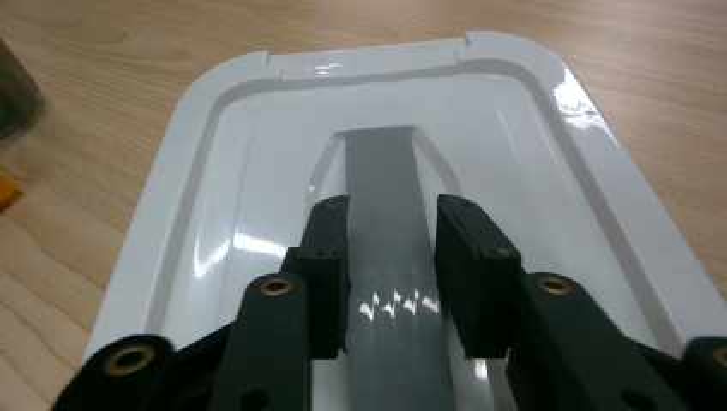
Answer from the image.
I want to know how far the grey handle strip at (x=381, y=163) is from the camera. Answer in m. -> 0.115 meters from the camera.
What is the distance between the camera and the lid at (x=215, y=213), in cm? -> About 13.2 centimeters.
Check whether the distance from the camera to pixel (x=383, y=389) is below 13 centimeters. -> yes
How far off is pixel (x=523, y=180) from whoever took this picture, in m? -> Its depth is about 0.130 meters.
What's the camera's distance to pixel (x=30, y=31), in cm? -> I'd estimate 22.7 centimeters.
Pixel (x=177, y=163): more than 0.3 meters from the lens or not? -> no
